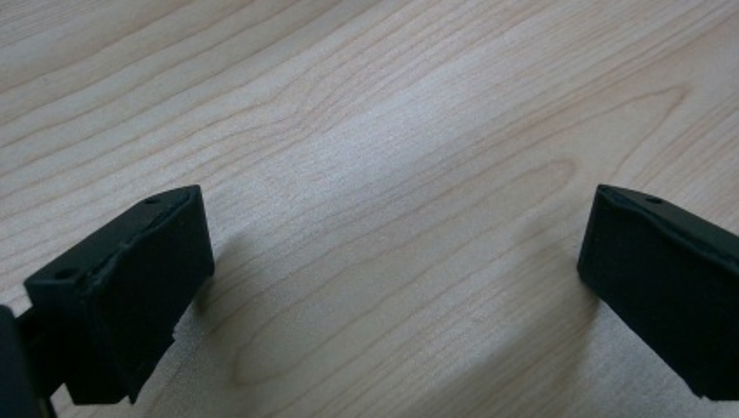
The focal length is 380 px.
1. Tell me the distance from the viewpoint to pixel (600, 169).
~10.9 cm.
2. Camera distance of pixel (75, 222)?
~10.1 cm.
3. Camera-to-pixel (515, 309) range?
~9.3 cm.
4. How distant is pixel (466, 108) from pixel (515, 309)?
~6.0 cm.
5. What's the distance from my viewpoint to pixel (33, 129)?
~11.2 cm.
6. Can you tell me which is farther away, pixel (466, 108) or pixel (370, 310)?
Pixel (466, 108).
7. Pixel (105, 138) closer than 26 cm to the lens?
Yes.
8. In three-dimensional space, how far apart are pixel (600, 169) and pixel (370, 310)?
~7.8 cm.
